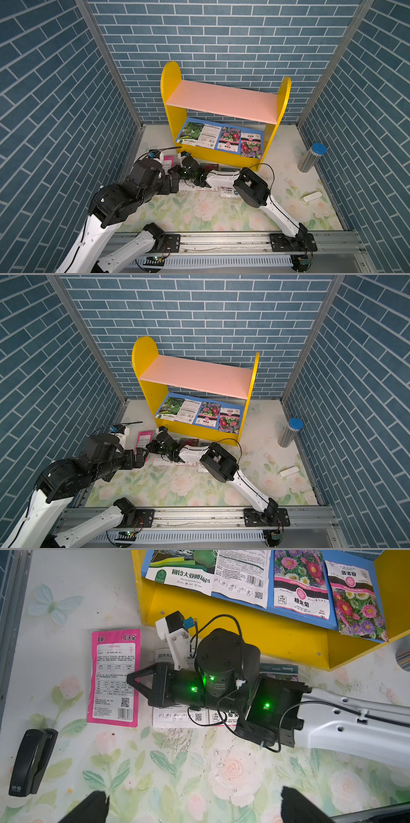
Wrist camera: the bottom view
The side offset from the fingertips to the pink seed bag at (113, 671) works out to 16.7 cm to the left.
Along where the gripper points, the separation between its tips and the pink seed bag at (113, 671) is 29.4 cm.
